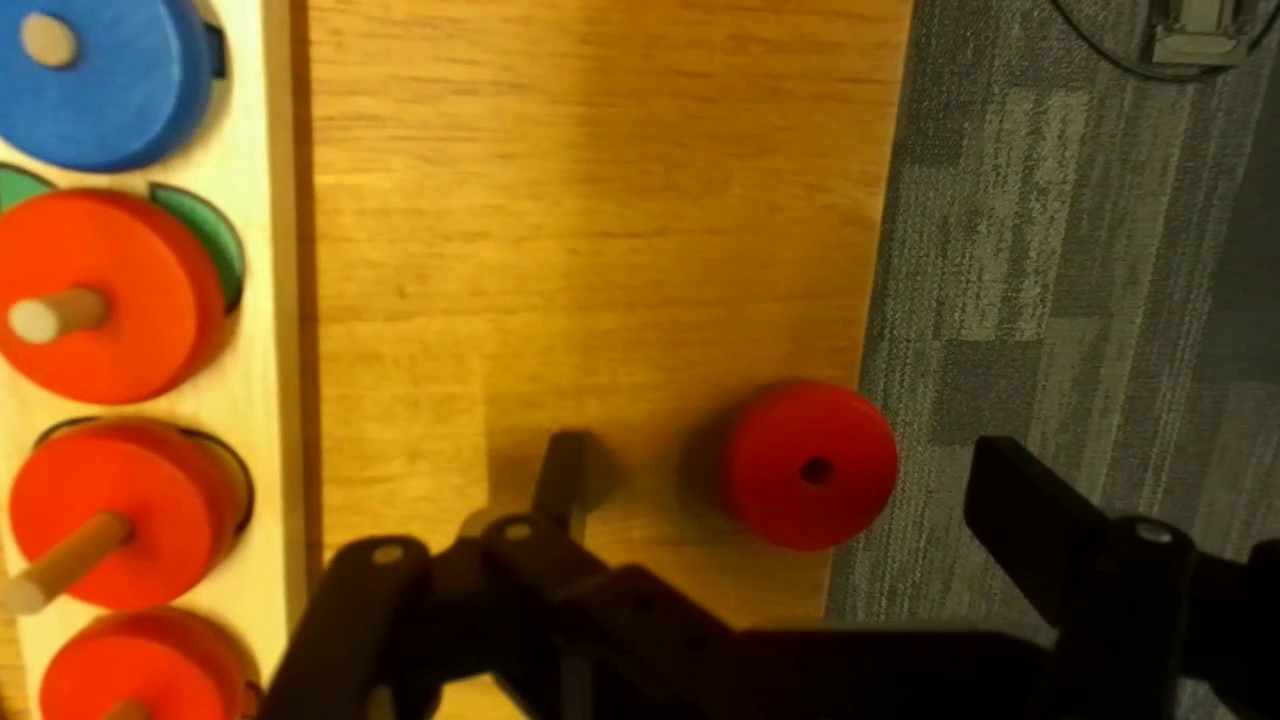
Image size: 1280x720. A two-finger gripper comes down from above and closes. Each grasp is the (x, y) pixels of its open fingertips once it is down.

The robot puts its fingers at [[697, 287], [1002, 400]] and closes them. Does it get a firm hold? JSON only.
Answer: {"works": false, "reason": "slips"}

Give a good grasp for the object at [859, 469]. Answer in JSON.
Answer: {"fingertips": [[688, 526], [922, 383]]}

